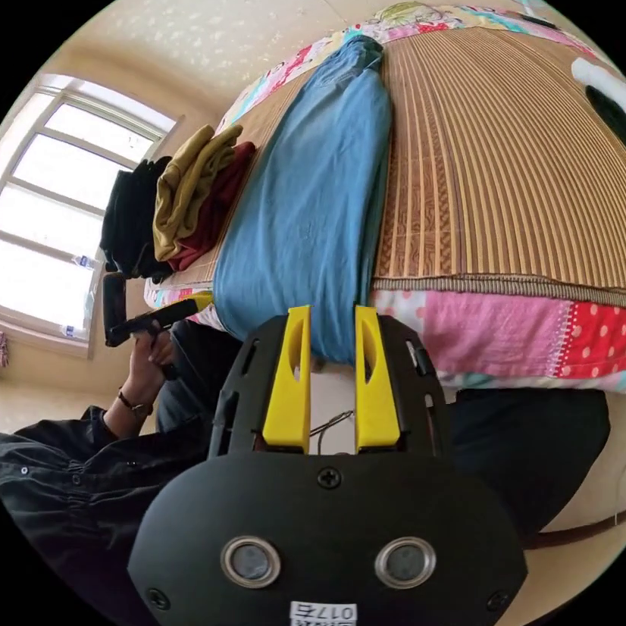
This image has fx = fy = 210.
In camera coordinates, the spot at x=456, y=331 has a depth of 131 mm.
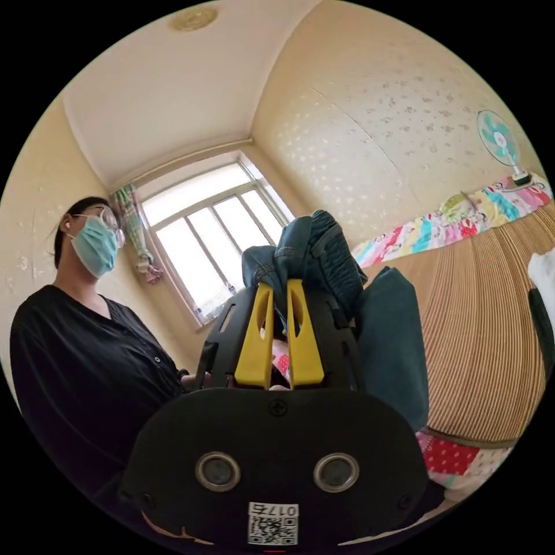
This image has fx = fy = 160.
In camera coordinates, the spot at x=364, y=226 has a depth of 1758 mm.
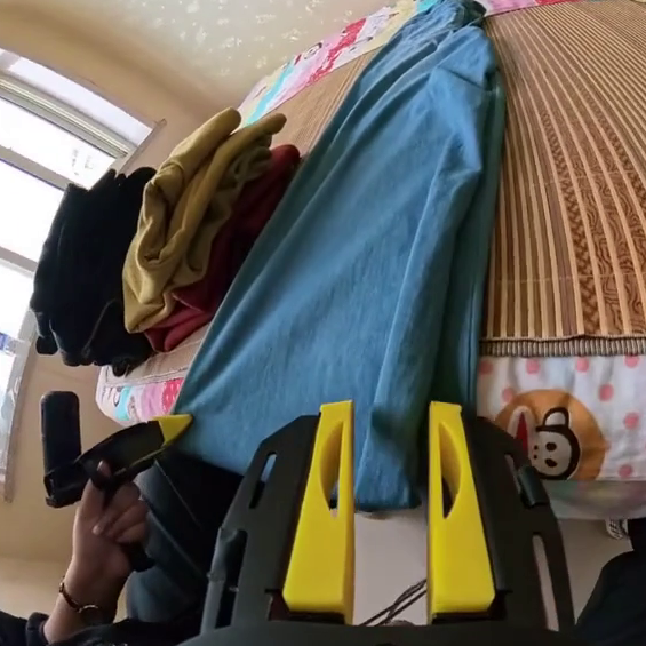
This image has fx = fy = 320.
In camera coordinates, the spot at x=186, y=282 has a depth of 358 mm.
